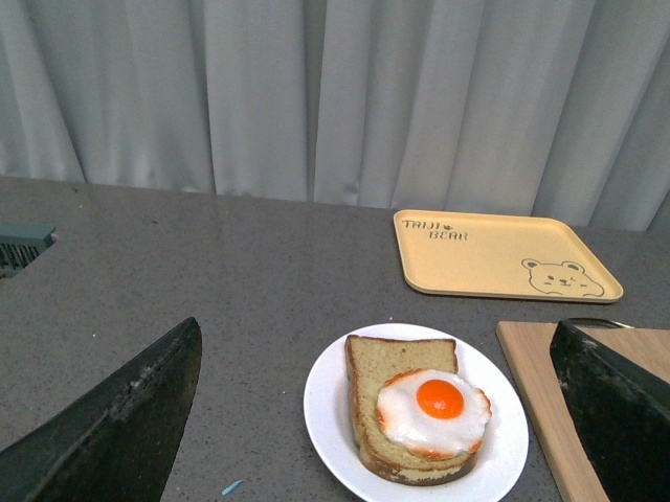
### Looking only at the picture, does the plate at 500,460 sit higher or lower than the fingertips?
Lower

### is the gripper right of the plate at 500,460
No

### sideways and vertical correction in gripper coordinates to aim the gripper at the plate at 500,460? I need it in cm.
13cm right; 24cm down

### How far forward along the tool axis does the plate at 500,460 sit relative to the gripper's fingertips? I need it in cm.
Roughly 13cm

